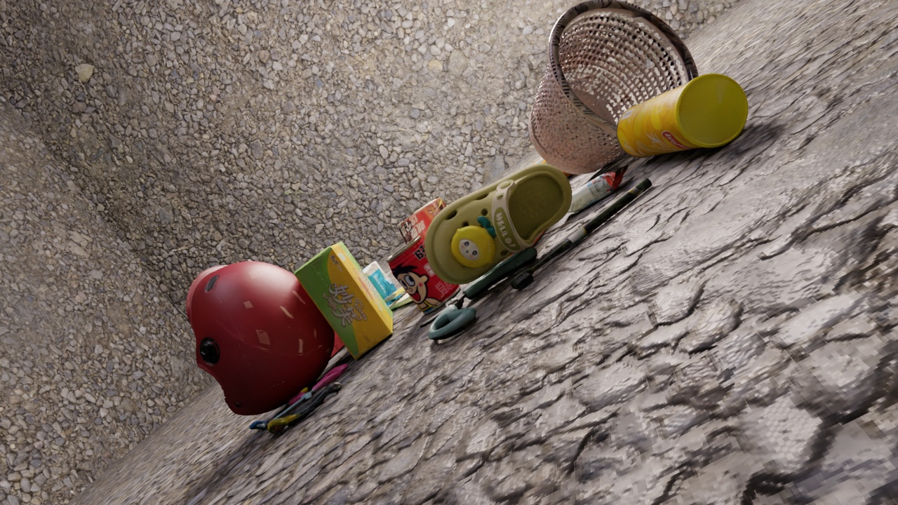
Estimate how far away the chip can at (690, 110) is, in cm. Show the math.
Edges: (624, 151), (745, 95)
True size across the view ≈ 15.1 cm
Size in pixels = √((745 - 624)² + (151 - 95)²) = 133 px
Focal length ≈ 640 px
Depth = focal length · true size / size in pixels = 640 · 15.1 / 133 = 72.7 cm
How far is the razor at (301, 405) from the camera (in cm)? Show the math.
Edges: (259, 430), (341, 384)
True size across the view ≈ 11.7 cm
Size in pixels = √((341 - 259)² + (430 - 384)²) = 94 px
Depth = focal length · true size / size in pixels = 640 · 11.7 / 94 = 79.7 cm
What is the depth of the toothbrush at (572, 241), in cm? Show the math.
Edges: (511, 287), (651, 182)
True size across the view ≈ 18.2 cm
Size in pixels = √((651 - 511)² + (287 - 182)²) = 175 px
Depth = focal length · true size / size in pixels = 640 · 18.2 / 175 = 66.6 cm
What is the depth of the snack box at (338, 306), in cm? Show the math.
Edges: (316, 255), (378, 344)
True size across the view ≈ 17.2 cm
Size in pixels = √((378 - 316)² + (344 - 255)²) = 108 px
Depth = focal length · true size / size in pixels = 640 · 17.2 / 108 = 101.9 cm
